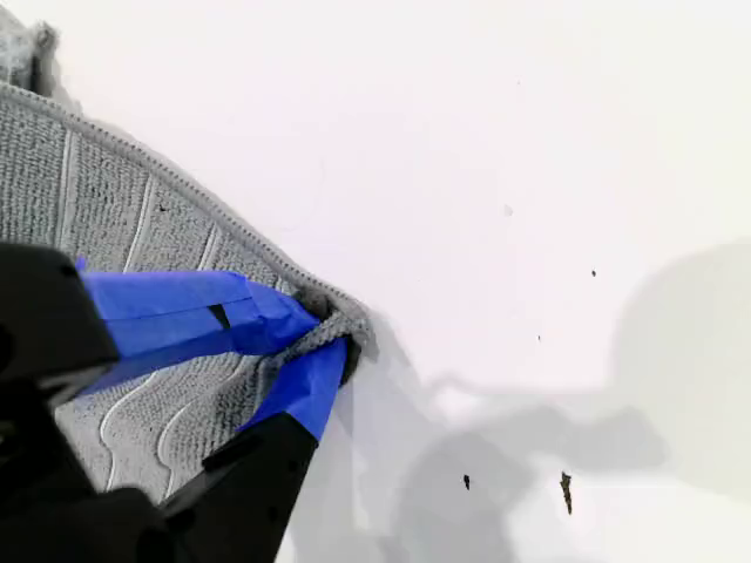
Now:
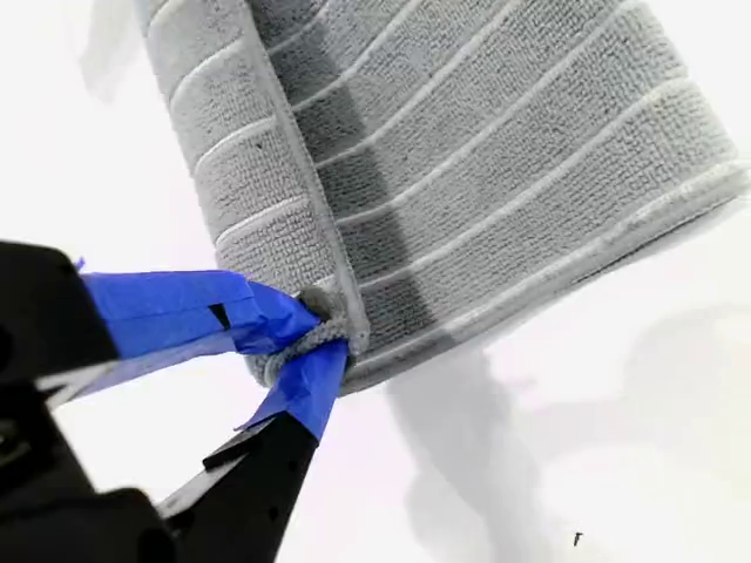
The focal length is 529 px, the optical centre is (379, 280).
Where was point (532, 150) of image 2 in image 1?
out of view
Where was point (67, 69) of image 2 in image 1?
out of view
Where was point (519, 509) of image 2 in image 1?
out of view
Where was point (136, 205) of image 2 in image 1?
out of view
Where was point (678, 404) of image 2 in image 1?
out of view
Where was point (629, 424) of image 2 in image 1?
out of view
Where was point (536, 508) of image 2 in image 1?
out of view
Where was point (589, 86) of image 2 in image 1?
out of view
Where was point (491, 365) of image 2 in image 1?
out of view
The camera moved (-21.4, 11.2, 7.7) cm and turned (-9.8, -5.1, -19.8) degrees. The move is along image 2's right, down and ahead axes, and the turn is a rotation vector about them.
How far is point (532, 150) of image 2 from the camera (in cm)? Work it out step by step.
Same point in image 1: out of view, so can't triangulate
Depth ≈ 16.5 cm
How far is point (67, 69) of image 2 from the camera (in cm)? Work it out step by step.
Same point in image 1: out of view, so can't triangulate
Depth ≈ 31.2 cm
